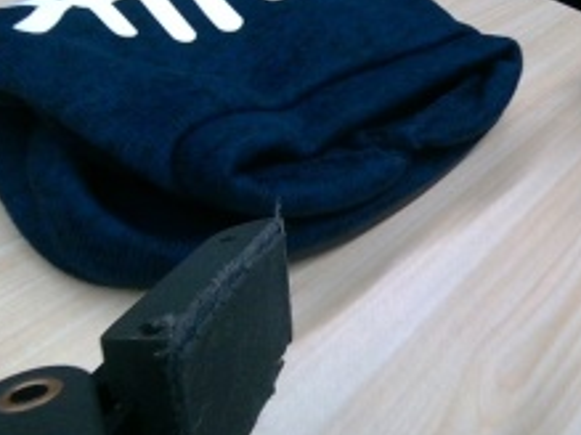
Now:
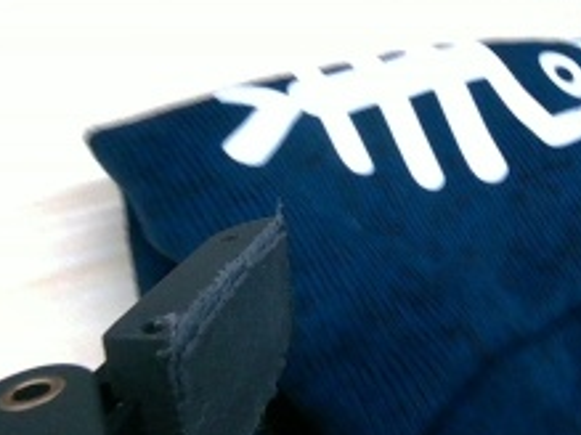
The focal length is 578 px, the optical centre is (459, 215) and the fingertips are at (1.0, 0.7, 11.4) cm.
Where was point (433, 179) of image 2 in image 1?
[187, 35]
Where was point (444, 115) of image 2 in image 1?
out of view
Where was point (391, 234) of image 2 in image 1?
[158, 67]
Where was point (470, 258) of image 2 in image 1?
[224, 77]
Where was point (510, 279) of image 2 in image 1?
[255, 84]
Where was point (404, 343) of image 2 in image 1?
[166, 106]
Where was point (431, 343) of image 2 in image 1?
[188, 107]
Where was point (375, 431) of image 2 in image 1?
[148, 142]
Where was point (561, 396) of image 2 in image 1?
[289, 132]
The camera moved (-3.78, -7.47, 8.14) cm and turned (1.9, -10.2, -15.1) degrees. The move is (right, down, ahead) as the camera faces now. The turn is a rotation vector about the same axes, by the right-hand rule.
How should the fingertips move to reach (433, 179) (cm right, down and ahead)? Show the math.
Match in image 1: (187, 35)
Lens distortion: small
Without the rotation = (187, 35) rotated by (-1.9, 10.2, 15.1) degrees = (354, 18)
Disparity in y = 18 − 179 = -161 px
Pixels from centre = 18 − 215 = -197 px
Depth = (focal length × move down − pixels from centre × move ahead) ÷ disparity = (578 × (-7.47) − (-197) × 8.14) ÷ (-161) = (-4317.66 − (-1603.58)) ÷ (-161) = -2714.08 ÷ (-161) = 16.9 cm
Right of the camera = (x − centre x) × depth ÷ focal length = (433 − 459) × 16.9 ÷ 578 = -0.8 cm
Down from the camera = (y − centre y) × depth ÷ focal length = (179 − 215) × 16.9 ÷ 578 = -1.1 cm
From the fingertips = (right, down, depth) − fingertips = (-0.8, -1.1, 16.9) − (1.0, 0.7, 11.4) = (-1.8, -1.8, 5.5) cm
Would closing now pinch that exact spot? no
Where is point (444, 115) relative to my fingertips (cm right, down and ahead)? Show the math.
Match in image 1: out of view, so can't triangulate
Depth by eye ≈ 17.7 cm
Right of the camera = (x − centre x) × depth ÷ focal length = (444 − 459) × 17.7 ÷ 578 = -0.5 cm
Down from the camera = (y − centre y) × depth ÷ focal length = (115 − 215) × 17.7 ÷ 578 = -3.1 cm
From the fingertips = (right, down, depth) − fingertips = (-0.5, -3.1, 17.7) − (1.0, 0.7, 11.4) = (-1.5, -3.8, 6.3) cm
Would closing now pinch that exact spot? no
